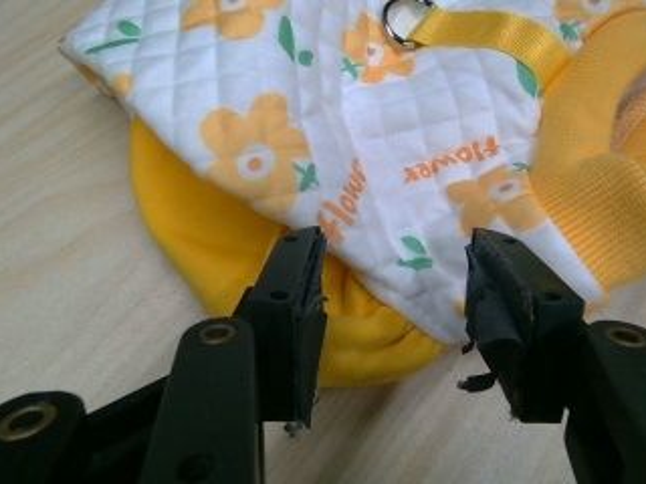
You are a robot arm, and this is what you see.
Question: Compute the depth of the yellow sleeve cuff seen at (235, 251) in camera coordinates. Use a full sentence.
Answer: The picture puts the yellow sleeve cuff seen at (235, 251) at a depth of 12.2 centimetres.

Question: Let me know whether the spot at pixel (453, 404) is farther from the camera than 5 centimetres. Answer yes or no.
Answer: Yes

Question: Quick one: depth of the spot at pixel (79, 329)? Use a full sentence.
Answer: The estimated depth of the spot at pixel (79, 329) from the camera is 12.7 centimetres.

Question: What is the distance between the camera and the spot at pixel (108, 126)? Use a full sentence.
Answer: The distance from the camera to the spot at pixel (108, 126) comes out to 15.5 centimetres.

Question: Estimate how far from the lens the spot at pixel (523, 452) is. Use a full sentence.
Answer: The distance between the lens and the spot at pixel (523, 452) is 11.7 centimetres.

Question: Compute the norm of the vector from the spot at pixel (79, 329) to the spot at pixel (108, 126). Use a full sentence.
Answer: The real-world distance between the spot at pixel (79, 329) and the spot at pixel (108, 126) is approximately 7.0 centimetres.

Question: In terms of distance from the camera, by what margin does the spot at pixel (108, 65) exceed the spot at pixel (552, 347)? Use a full sentence.
Answer: Along the optical axis, the spot at pixel (108, 65) is offset behind the spot at pixel (552, 347) by 5.2 centimetres.

Question: What's the camera's distance to the spot at pixel (122, 19)? Use a full sentence.
Answer: Seen from the camera, the spot at pixel (122, 19) lies at a depth of 12.9 centimetres.

